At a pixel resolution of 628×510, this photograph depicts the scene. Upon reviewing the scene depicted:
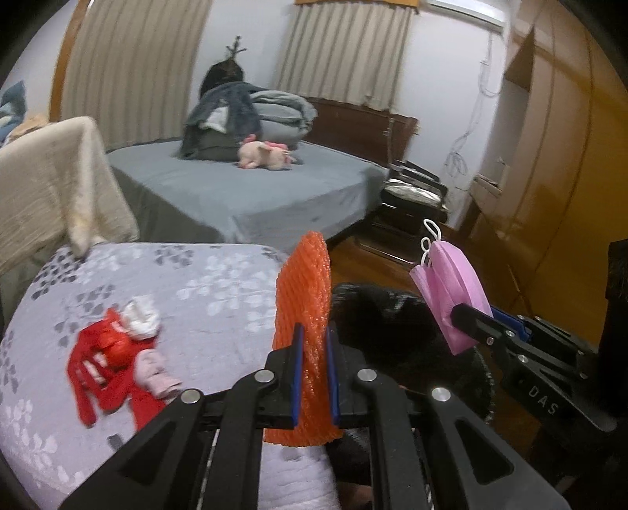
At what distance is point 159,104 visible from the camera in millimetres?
1656

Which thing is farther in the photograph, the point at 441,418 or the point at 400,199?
the point at 400,199

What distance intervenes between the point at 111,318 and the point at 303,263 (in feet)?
0.954

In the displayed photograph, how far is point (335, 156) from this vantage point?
6.305 ft

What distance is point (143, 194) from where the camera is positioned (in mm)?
875

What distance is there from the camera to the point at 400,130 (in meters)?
1.963

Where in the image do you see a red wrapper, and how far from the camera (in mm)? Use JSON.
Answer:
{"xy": [115, 346], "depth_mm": 203}

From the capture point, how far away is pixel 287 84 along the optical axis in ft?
7.354

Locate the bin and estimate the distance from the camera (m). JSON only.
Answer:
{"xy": [385, 326], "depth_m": 0.418}

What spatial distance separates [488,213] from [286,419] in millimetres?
1446

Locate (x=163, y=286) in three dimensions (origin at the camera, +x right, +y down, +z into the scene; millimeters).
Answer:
(-259, 33, 355)

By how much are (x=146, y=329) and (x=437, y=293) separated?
0.328 m

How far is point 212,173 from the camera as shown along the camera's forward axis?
3.368ft

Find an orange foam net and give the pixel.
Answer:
(304, 298)

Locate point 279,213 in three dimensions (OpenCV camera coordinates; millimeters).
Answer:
(-131, -206, 895)

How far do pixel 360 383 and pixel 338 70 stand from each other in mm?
2841

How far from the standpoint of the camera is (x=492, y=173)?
1573mm

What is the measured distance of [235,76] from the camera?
2.021 m

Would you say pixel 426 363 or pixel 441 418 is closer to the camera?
pixel 441 418
